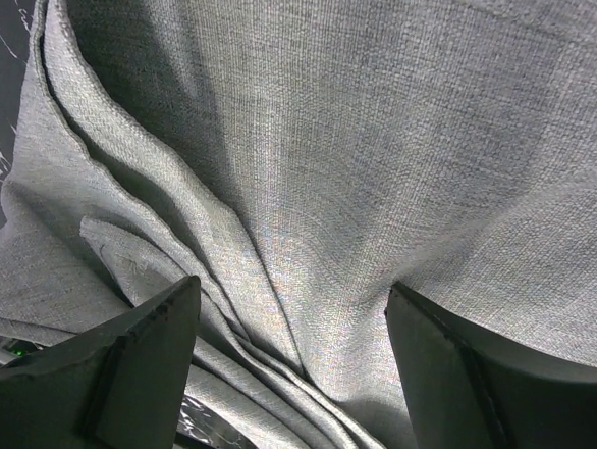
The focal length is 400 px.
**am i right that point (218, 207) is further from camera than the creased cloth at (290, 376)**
no

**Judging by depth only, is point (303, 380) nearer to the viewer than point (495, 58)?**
no

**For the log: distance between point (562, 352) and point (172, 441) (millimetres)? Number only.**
134

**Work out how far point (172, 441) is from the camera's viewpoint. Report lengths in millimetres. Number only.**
115

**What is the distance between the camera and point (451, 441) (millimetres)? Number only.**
86

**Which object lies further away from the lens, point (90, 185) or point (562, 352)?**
point (90, 185)

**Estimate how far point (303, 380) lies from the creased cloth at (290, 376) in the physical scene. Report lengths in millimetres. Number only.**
7

